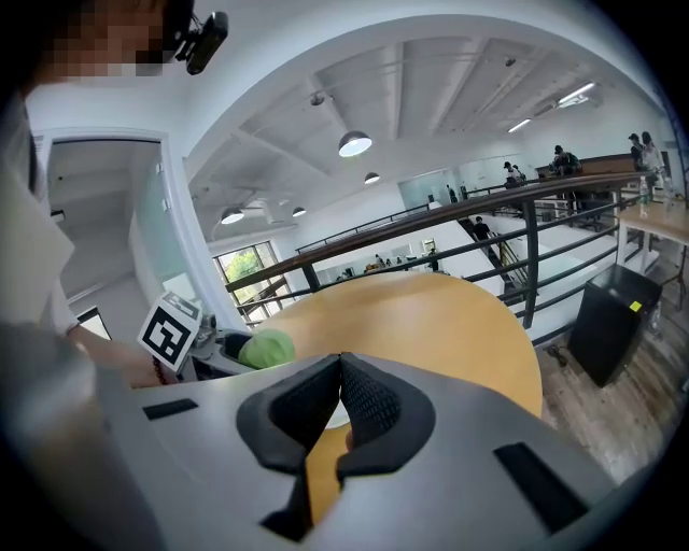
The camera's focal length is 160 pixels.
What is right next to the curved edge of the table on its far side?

A dark metal railing runs next to the far side of the table.

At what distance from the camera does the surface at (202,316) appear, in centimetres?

19.8

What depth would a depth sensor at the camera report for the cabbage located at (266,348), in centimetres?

21.1

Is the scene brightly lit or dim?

Bright

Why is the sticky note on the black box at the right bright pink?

It isn't pink; it's yellow.

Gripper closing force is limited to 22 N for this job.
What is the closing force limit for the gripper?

22 N

